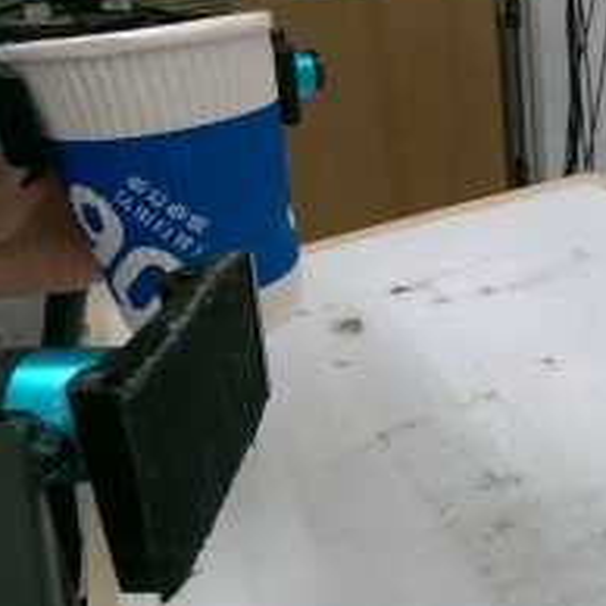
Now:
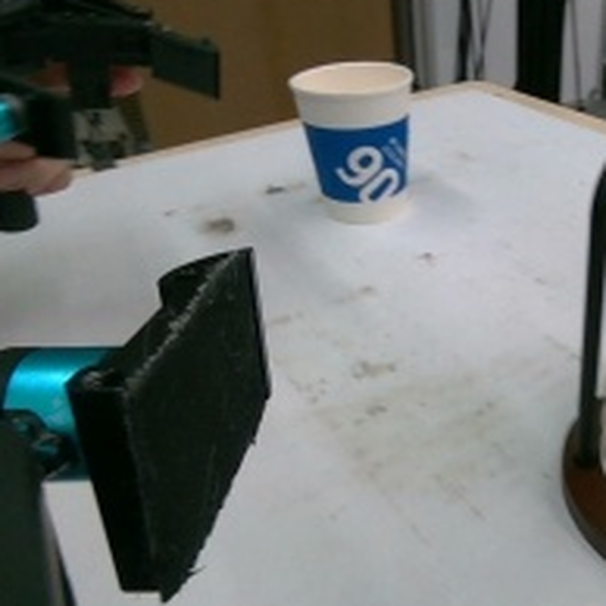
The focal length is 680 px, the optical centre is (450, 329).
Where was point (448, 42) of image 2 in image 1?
[557, 128]
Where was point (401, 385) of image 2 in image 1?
[527, 499]
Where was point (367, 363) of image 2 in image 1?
[492, 474]
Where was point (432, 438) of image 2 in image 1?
[560, 559]
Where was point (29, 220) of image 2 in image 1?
hidden
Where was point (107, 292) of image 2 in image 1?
hidden
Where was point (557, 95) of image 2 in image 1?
out of view
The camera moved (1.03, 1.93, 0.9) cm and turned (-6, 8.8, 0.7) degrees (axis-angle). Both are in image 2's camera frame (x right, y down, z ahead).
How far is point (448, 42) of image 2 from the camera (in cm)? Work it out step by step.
Same point in image 1: (557, 128)
Lens distortion: small
With the camera's turn undone = (557, 128) rotated by (6, -8.8, -0.7) degrees = (451, 50)
Parallax in y = 50 - 42 = 8 px, too small to triangulate
Depth by eye ≈ 211.2 cm
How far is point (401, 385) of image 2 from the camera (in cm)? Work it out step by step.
Same point in image 1: (527, 499)
Lens distortion: small
With the camera's turn undone = (527, 499) rotated by (6, -8.8, -0.7) degrees = (423, 424)
Parallax in y = 424 - 385 = 39 px
Pixels from centre = 424 - 329 = 95 px
Depth = (focal length × move down - pixels from centre × move ahead) / parallax = (680 × 1.93 - 95 × 0.9) / 39 = (1312.4 - 85.5) / 39 = 1226.9 / 39 = 31.5 cm
